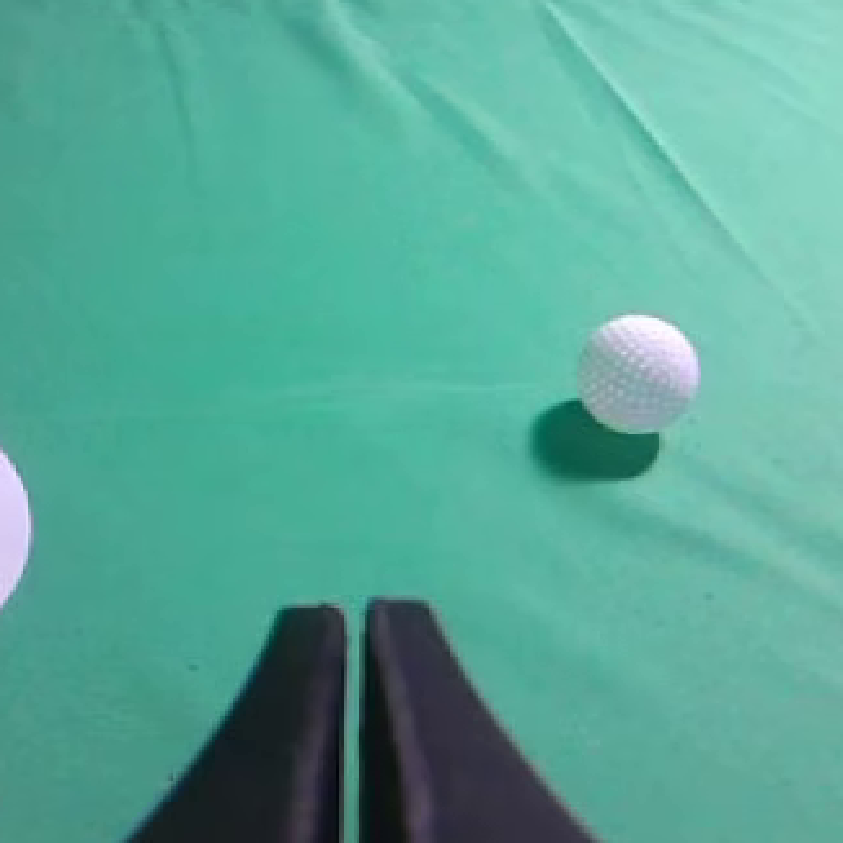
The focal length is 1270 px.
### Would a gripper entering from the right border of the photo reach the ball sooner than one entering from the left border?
Yes.

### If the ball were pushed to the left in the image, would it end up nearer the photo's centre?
Yes.

